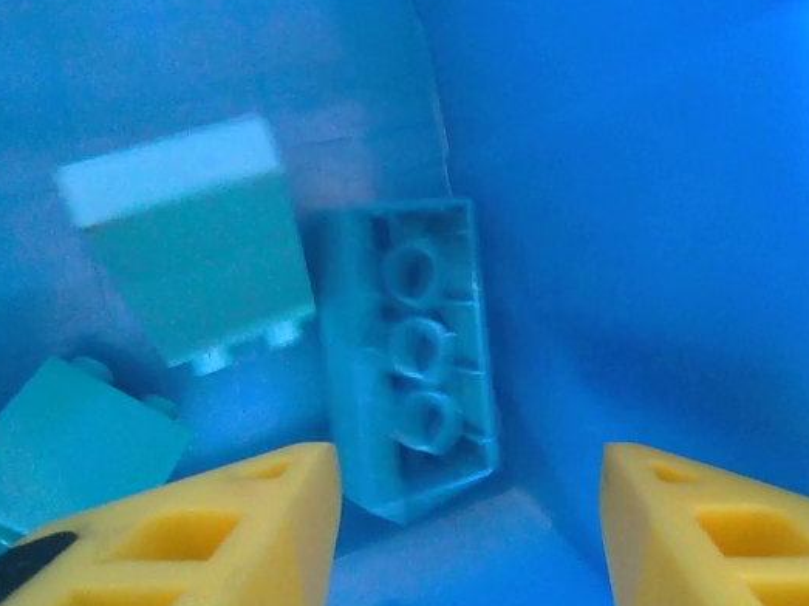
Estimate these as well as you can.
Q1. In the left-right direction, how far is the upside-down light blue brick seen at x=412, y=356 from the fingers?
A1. 0.012 m to the left

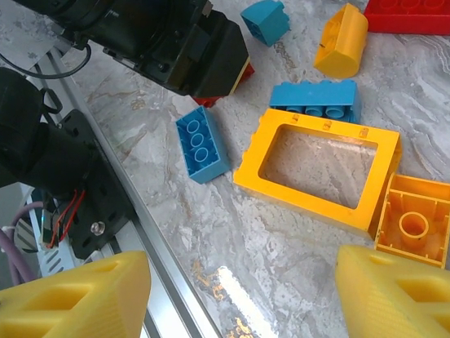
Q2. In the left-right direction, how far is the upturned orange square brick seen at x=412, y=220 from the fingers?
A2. 0.090 m to the right

